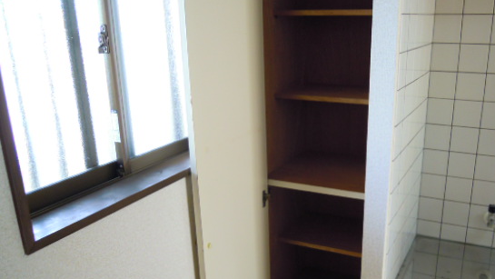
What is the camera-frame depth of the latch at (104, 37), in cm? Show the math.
Opposite edges: (103, 24), (103, 54)
Physical size across the view ≈ 6.8 cm
Apparent size = 54 - 24 = 30 px
Focal length ≈ 470 px
Distance from the camera = focal length × physical size / apparent size = 470 × 6.8 / 30 = 106.5 cm
